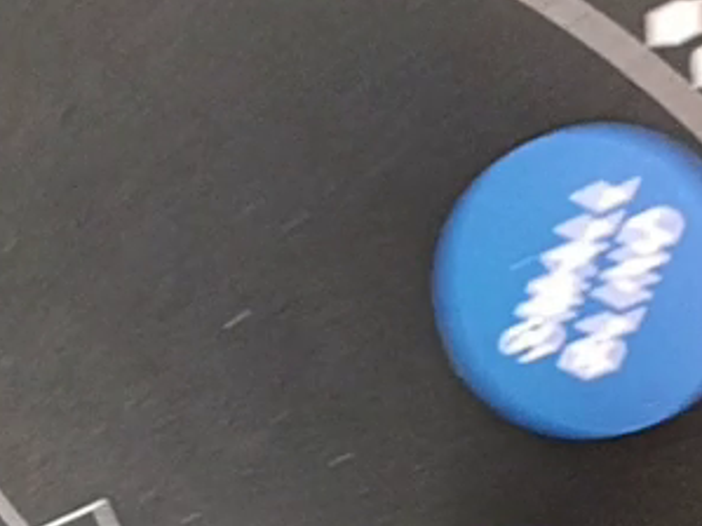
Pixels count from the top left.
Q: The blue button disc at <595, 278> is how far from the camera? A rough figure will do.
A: approximately 12 cm
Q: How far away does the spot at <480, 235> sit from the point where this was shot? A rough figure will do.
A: approximately 12 cm
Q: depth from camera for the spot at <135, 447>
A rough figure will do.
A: approximately 13 cm
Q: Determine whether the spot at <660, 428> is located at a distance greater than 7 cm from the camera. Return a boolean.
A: true
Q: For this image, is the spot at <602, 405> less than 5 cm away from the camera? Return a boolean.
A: false
